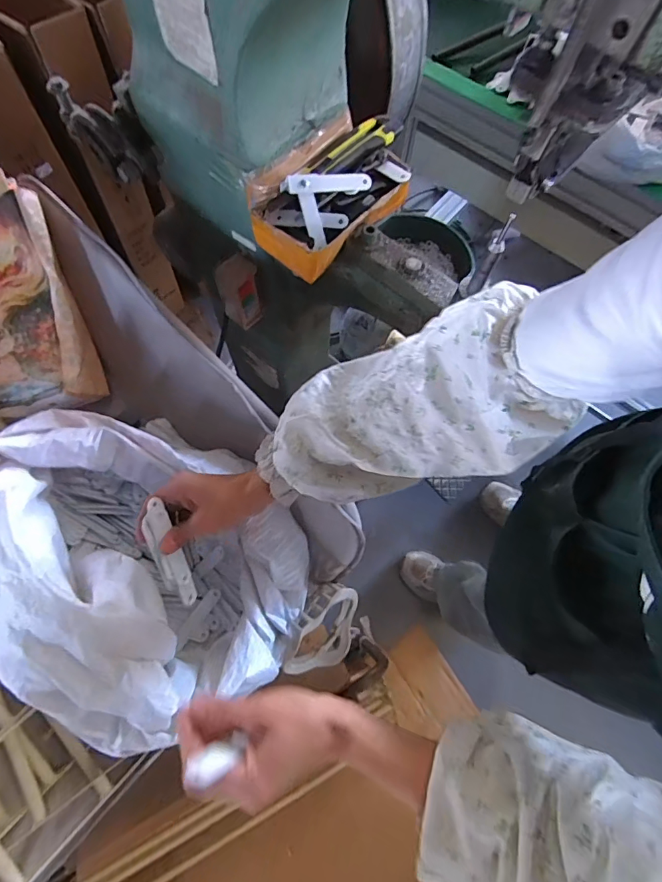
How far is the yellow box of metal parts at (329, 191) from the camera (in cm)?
53.2
